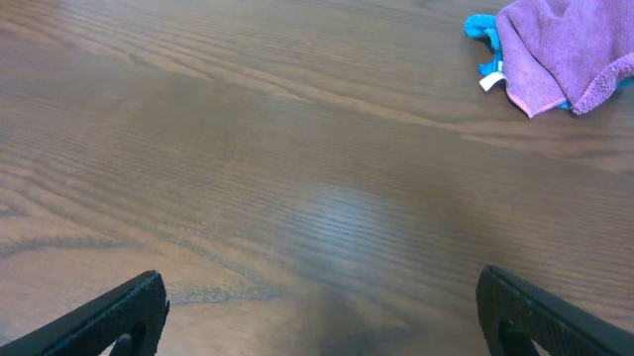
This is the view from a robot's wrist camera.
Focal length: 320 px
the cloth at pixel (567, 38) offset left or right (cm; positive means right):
24.7
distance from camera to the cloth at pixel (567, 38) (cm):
31.3
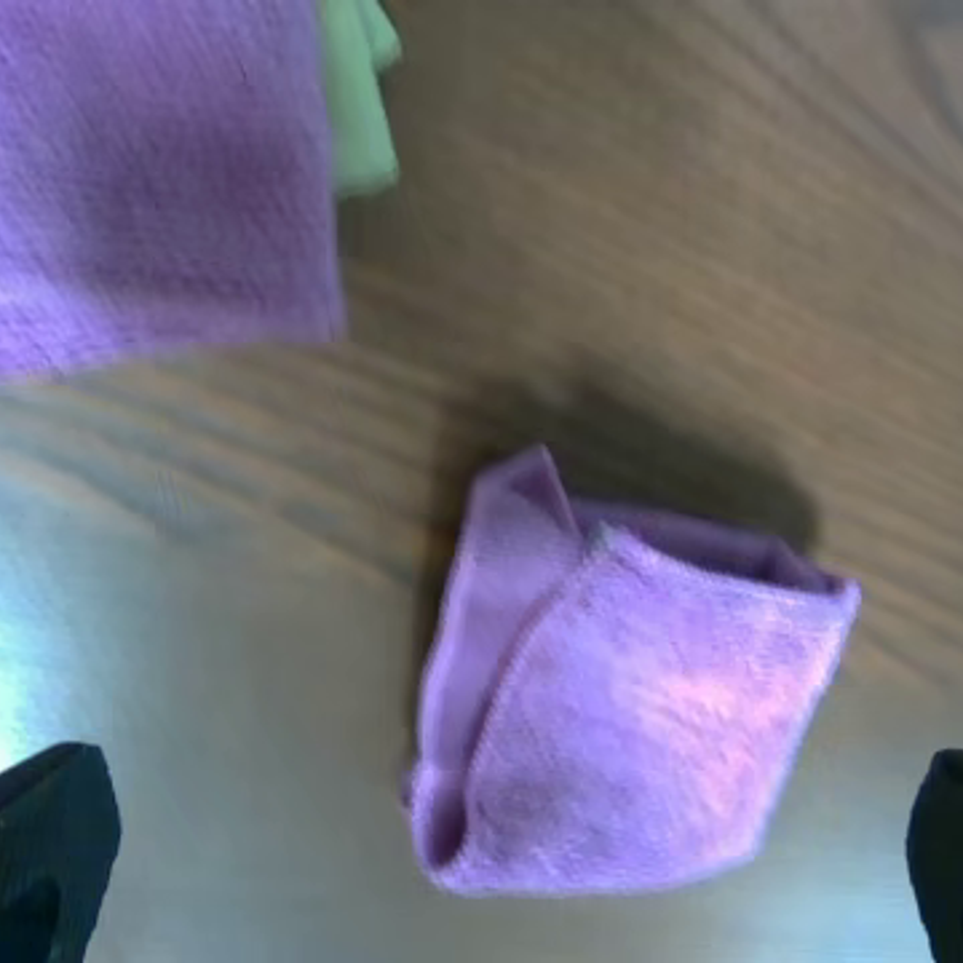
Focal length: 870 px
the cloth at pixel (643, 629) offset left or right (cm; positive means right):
3.9
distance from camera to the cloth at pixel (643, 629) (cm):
24.1
